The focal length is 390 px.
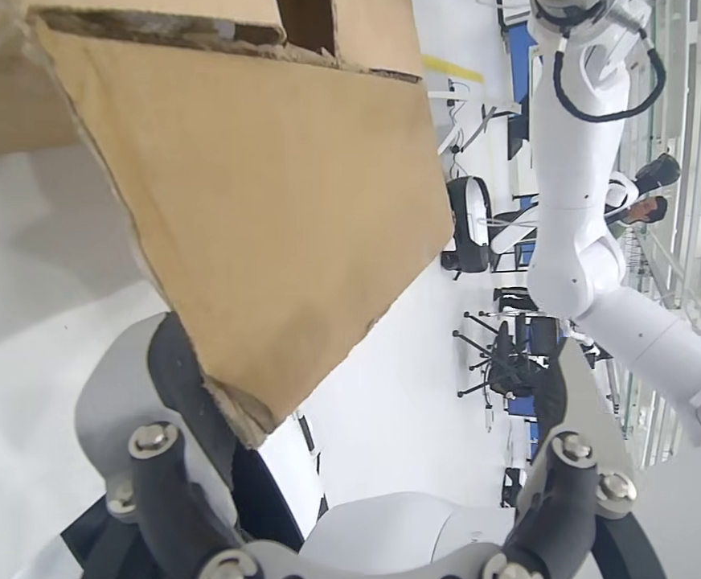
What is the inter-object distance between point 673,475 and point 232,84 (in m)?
0.405

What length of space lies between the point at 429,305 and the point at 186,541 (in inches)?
106.63

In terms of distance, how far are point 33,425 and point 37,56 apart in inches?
8.07

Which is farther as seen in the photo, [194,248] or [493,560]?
[194,248]

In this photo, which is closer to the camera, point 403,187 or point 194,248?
point 194,248

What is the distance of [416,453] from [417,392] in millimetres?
400

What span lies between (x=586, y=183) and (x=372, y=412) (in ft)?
5.783

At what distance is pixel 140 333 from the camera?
9.8 centimetres

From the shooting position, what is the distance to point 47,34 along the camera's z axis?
0.086 metres

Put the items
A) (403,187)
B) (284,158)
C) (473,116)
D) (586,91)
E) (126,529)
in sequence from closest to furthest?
(126,529)
(284,158)
(403,187)
(586,91)
(473,116)

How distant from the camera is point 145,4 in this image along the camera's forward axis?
10.1 centimetres

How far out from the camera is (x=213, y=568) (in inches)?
2.27

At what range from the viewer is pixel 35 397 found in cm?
21.1

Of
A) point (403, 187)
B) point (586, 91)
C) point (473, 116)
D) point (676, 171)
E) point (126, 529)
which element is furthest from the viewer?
point (473, 116)

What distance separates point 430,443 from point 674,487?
250.5cm

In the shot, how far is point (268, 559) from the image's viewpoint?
0.060m

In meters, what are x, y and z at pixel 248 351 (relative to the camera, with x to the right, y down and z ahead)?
(-0.034, 0.021, 0.127)

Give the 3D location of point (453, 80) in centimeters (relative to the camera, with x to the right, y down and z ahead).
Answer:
(91.0, -184.7, 346.2)

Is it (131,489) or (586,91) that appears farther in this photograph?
(586,91)

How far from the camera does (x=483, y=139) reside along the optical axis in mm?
3601

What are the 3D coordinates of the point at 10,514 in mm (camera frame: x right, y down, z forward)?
(-183, 119, 194)

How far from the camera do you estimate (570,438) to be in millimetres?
76

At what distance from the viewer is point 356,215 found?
7.80 inches
